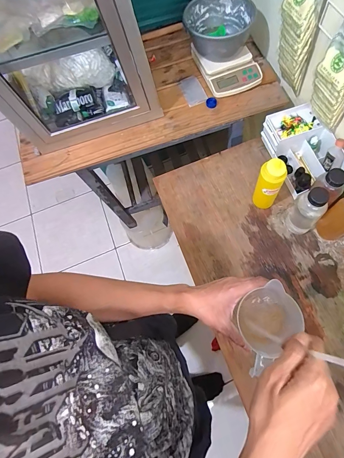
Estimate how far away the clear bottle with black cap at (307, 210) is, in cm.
67.8
